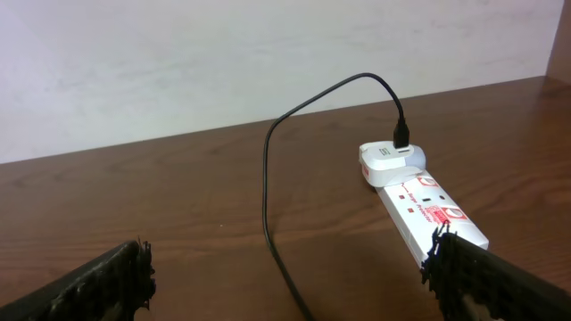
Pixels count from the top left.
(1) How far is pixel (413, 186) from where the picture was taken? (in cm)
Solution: 33.1cm from the camera.
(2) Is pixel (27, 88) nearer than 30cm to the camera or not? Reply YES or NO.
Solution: NO
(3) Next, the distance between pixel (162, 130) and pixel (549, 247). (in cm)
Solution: Looks like 63.7cm.
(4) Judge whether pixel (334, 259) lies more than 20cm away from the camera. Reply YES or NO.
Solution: YES
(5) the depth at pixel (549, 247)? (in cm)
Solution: I'd estimate 26.9cm.
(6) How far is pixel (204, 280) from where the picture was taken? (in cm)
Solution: The depth is 29.8cm.
